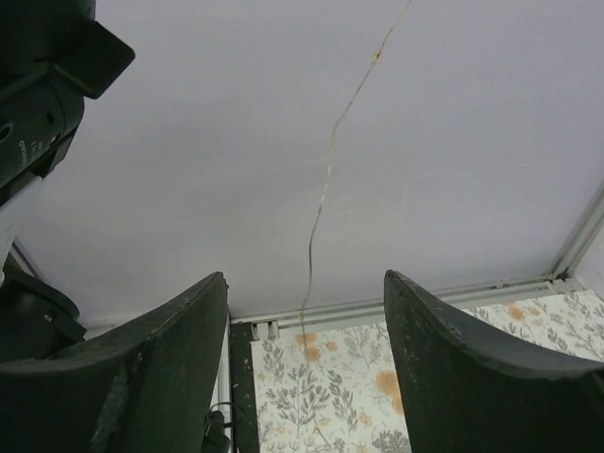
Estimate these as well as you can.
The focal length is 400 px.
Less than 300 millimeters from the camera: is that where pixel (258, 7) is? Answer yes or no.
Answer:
no
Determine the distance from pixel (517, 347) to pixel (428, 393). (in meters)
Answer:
approx 0.03 meters
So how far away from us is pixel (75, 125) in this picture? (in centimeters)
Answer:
Looks like 19 centimeters.
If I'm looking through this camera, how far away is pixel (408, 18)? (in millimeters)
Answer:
471 millimeters from the camera.
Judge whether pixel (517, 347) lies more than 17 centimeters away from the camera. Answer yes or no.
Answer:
no
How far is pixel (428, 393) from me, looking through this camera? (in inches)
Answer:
Somewhere near 4 inches.
